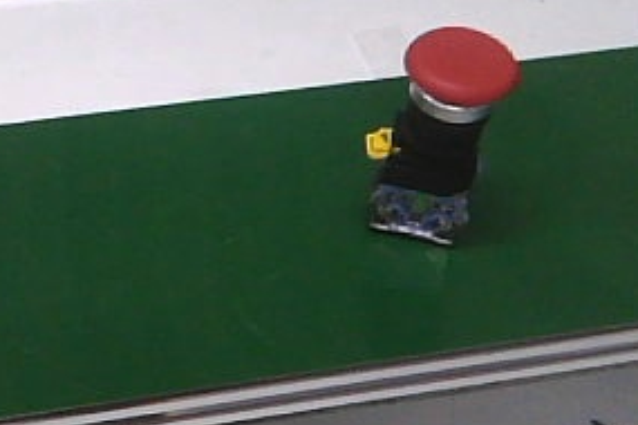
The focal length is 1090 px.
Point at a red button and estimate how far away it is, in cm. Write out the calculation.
Pixel: (464, 65)
Opposite edges: (406, 67), (518, 67)
Size in the image = 518 - 406 = 112 px
Physical size ≈ 3.7 cm
Depth = focal length × physical size / size in the image = 1090 × 3.7 / 112 = 36.0 cm
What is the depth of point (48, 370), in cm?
37.5
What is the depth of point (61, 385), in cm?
37.1
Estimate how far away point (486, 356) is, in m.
0.382
